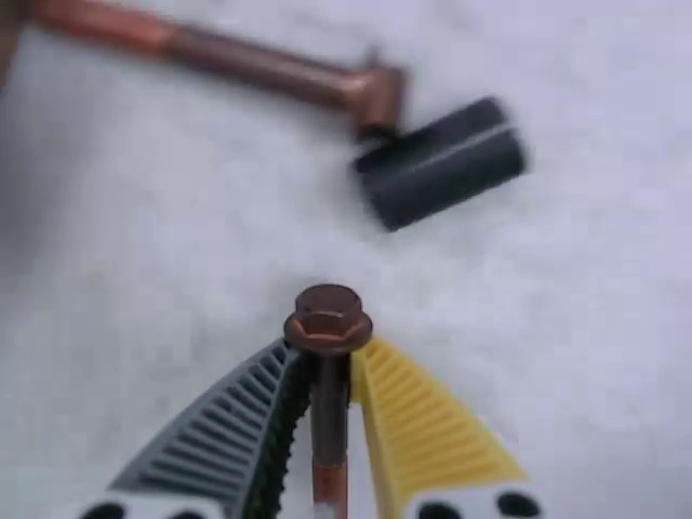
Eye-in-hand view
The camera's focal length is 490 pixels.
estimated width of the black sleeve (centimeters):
2.0
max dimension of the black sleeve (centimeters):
3.8
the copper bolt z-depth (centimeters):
11.8
